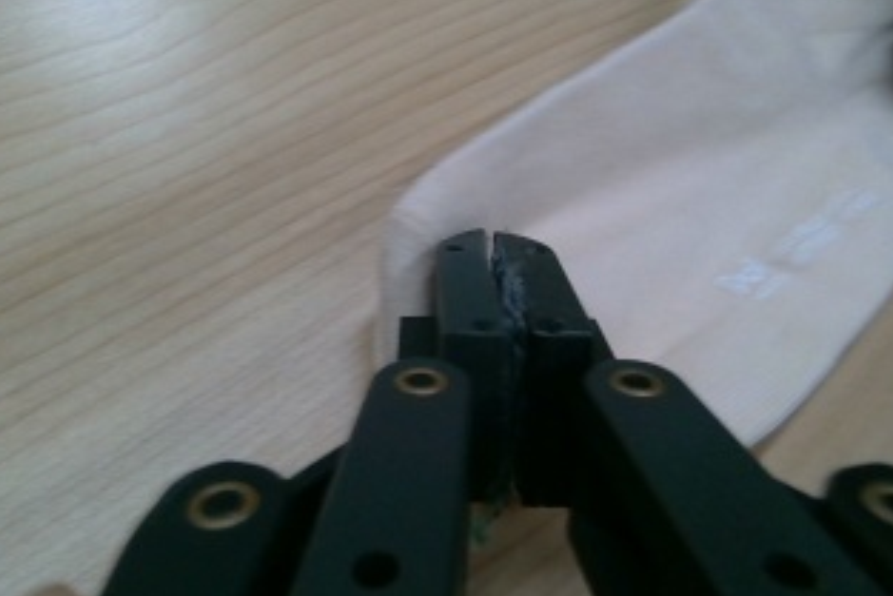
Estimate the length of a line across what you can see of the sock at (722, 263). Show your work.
Actual size ≈ 7.6 cm
Edges: (587, 69), (810, 389)
Size in pixels = √((810 - 587)² + (389 - 69)²) = 390 px
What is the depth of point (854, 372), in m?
0.127
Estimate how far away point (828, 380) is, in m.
0.121
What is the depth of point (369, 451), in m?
0.062
